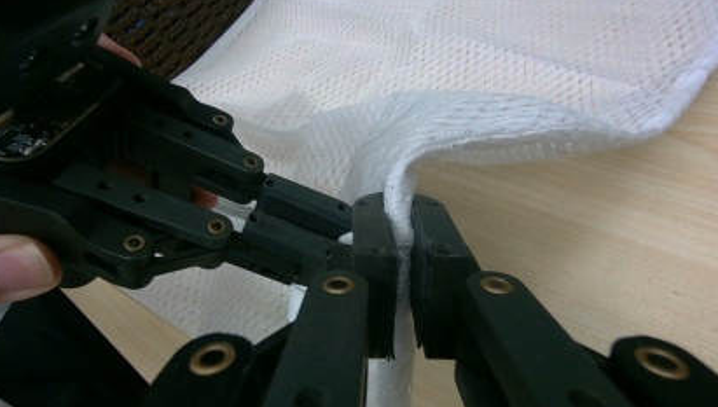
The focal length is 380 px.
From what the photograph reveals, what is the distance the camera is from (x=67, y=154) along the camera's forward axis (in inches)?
4.64

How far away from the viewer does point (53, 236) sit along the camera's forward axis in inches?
4.38

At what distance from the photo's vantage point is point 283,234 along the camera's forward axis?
142 millimetres

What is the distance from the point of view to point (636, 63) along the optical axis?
0.738 feet

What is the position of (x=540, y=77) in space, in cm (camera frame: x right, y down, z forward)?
(11.6, -8.0, 24.0)

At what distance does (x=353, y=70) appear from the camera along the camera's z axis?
0.298m

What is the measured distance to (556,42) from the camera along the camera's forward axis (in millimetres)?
251

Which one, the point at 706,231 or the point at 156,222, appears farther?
the point at 706,231

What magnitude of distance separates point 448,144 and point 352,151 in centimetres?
14.0

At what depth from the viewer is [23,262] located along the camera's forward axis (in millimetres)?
112

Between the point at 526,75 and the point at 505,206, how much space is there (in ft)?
0.316

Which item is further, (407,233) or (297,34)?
(297,34)

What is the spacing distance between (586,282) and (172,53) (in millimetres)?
378

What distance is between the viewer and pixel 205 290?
239 mm

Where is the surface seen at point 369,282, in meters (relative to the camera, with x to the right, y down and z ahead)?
(0.002, 0.016, 0.077)

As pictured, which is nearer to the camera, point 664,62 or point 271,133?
point 664,62

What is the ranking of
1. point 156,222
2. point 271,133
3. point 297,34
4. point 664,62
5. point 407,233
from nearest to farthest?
point 407,233 < point 156,222 < point 664,62 < point 271,133 < point 297,34

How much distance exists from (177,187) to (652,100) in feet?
0.812

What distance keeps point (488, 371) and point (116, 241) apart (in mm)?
106

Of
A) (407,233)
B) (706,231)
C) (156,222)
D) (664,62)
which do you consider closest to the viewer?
(407,233)

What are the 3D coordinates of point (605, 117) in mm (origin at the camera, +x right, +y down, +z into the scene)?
(138, -48, 211)

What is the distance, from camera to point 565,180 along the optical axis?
0.205 meters

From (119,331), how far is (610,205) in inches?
11.84
